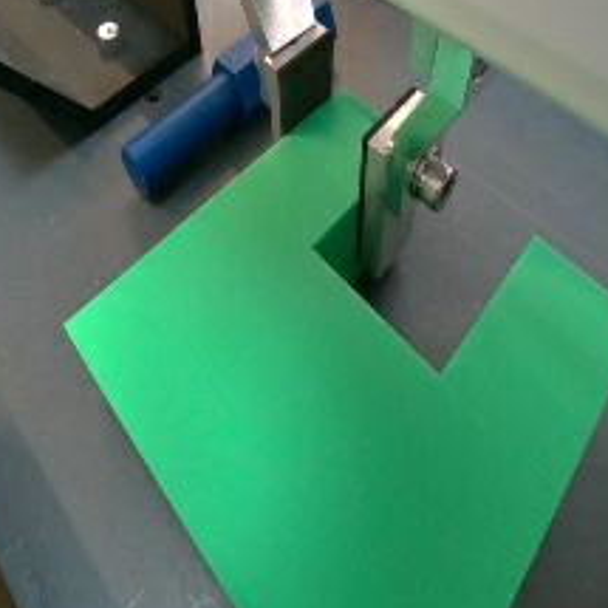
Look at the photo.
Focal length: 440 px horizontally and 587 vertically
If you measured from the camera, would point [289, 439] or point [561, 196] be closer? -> point [289, 439]
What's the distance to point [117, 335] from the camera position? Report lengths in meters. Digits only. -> 0.117
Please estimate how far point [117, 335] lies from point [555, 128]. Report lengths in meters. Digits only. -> 0.179
